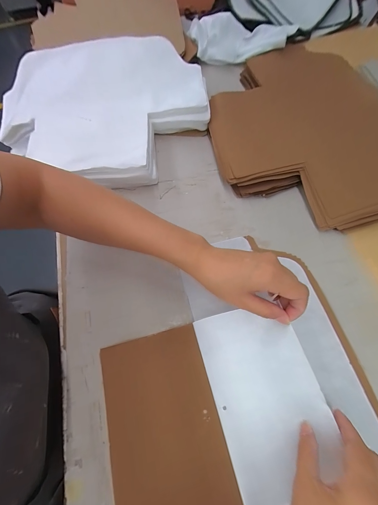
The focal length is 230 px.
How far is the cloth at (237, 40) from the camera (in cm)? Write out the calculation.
Edges: (184, 29), (297, 29)
Physical span ~ 26.5 cm
Span in pixels = 297 - 184 = 113 px
Depth = focal length * physical span / span in pixels = 230 * 26.5 / 113 = 53.9 cm
